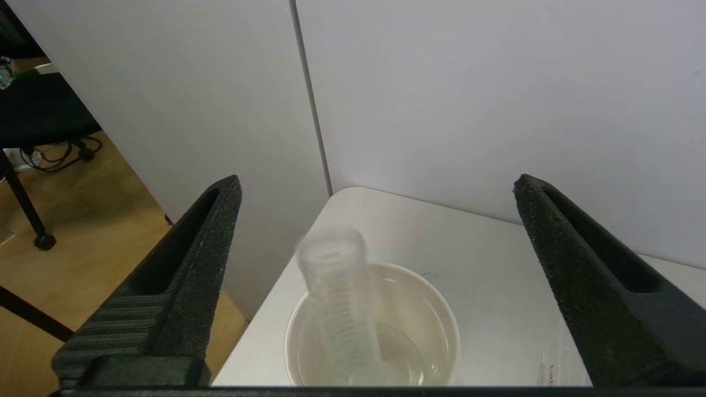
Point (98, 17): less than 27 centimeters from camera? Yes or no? No
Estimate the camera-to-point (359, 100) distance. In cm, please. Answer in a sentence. The estimated depth of point (359, 100) from the camera is 28.7 centimeters.
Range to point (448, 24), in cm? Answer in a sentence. Measured from the camera, point (448, 24) is 21.7 centimeters away.
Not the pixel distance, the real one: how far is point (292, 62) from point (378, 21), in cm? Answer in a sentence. The 3D distance between point (292, 62) and point (378, 21) comes to 8.7 centimeters.
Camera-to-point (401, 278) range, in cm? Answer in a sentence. From the lens, point (401, 278) is about 18.8 centimeters away.
